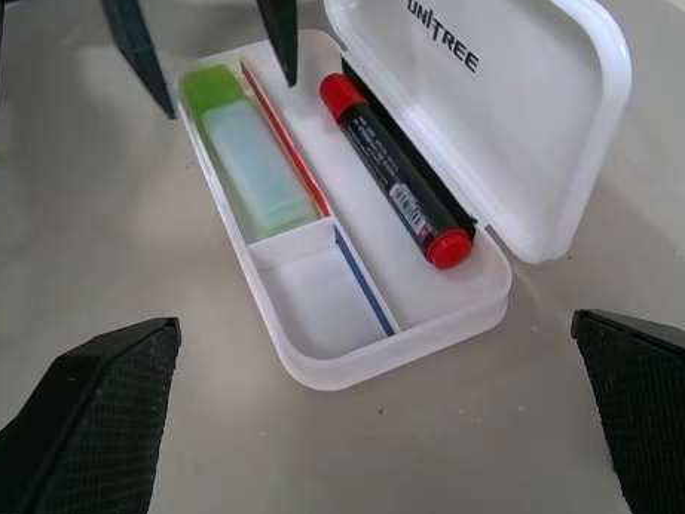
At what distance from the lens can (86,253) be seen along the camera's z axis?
24.6 centimetres

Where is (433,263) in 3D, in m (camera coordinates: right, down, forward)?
(0.033, 0.003, 0.217)

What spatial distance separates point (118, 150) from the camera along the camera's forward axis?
0.949 ft

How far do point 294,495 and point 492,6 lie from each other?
0.157 m

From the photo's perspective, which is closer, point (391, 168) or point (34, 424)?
point (34, 424)

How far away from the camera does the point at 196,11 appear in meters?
0.373

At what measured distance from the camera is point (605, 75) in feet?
0.455

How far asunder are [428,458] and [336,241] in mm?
93

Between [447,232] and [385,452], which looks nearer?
[385,452]

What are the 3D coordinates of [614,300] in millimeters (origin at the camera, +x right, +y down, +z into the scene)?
(95, 15, 205)

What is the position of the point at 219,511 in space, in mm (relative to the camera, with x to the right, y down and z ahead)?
(-37, 76, 170)

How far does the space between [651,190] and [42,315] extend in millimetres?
248

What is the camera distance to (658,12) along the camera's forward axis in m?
0.324

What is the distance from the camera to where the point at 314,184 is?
239 millimetres

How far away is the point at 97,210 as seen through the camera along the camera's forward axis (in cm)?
26.2

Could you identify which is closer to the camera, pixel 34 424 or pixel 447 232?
pixel 34 424

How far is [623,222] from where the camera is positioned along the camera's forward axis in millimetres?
229

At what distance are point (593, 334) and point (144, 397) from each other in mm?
71

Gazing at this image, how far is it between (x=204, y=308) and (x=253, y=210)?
0.050m

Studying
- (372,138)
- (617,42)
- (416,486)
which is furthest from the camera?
(372,138)

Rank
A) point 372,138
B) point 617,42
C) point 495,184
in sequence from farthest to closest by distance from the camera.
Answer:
point 372,138
point 495,184
point 617,42

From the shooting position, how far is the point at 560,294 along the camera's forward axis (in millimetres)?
210

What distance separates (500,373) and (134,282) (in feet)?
0.473
